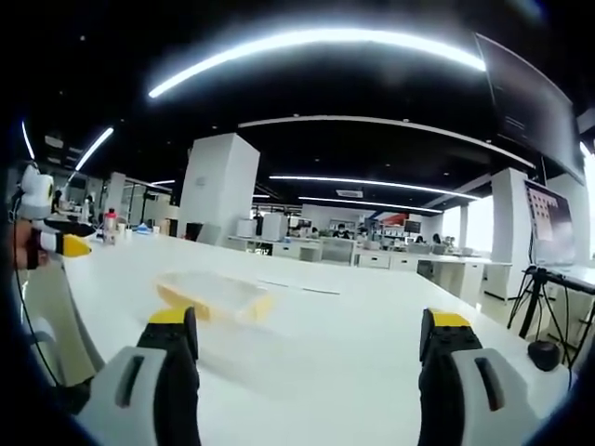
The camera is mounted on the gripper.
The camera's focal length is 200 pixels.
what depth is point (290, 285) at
About 64.3 centimetres.
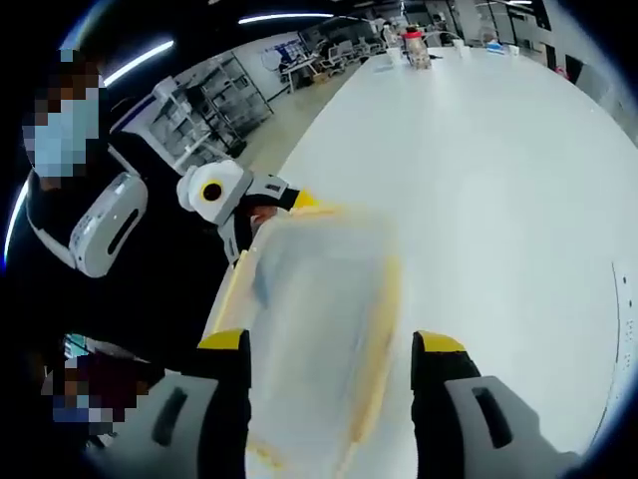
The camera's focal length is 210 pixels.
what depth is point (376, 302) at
About 19.4 centimetres.
